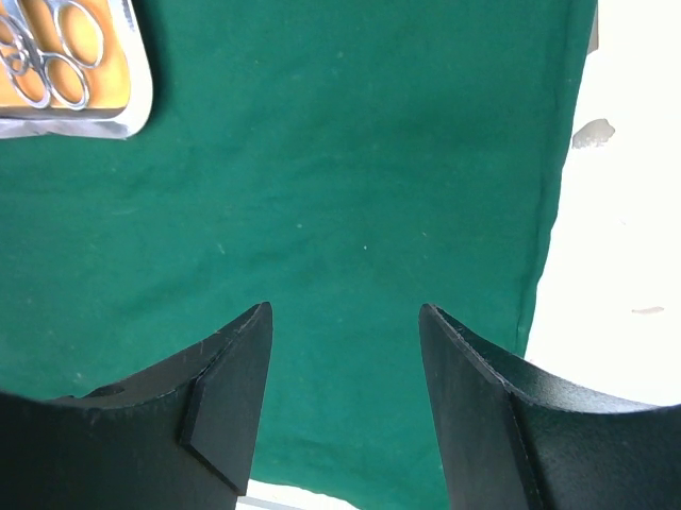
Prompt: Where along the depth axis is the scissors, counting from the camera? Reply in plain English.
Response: The depth is 21.8 cm.

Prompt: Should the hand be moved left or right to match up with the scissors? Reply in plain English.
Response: Confirmed: left.

